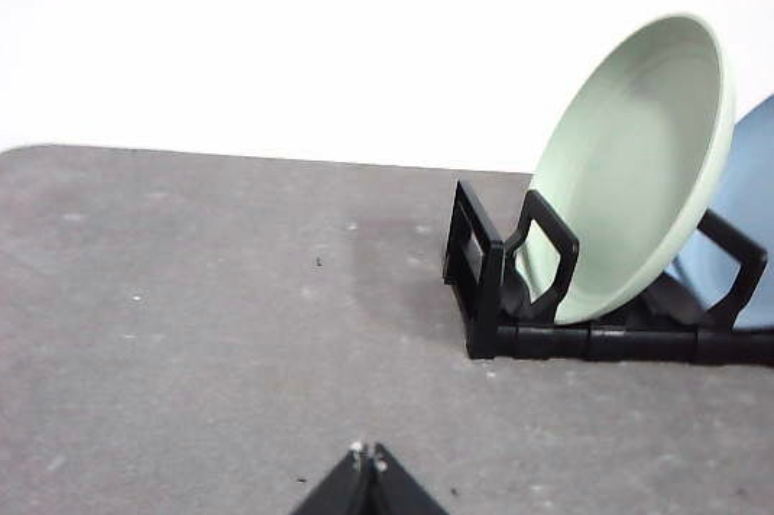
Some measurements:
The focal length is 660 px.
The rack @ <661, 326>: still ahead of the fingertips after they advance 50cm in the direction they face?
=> no
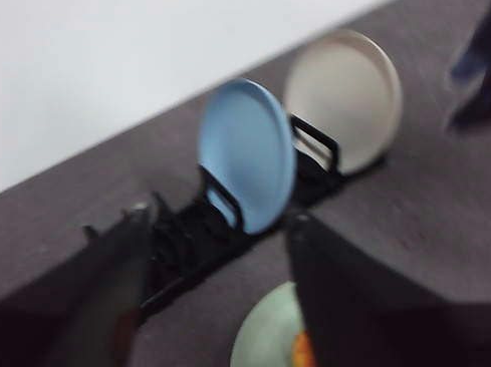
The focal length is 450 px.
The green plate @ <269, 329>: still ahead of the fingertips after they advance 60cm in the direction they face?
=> no
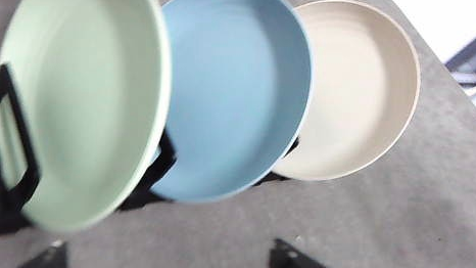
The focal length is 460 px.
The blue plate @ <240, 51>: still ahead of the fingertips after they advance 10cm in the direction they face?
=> yes
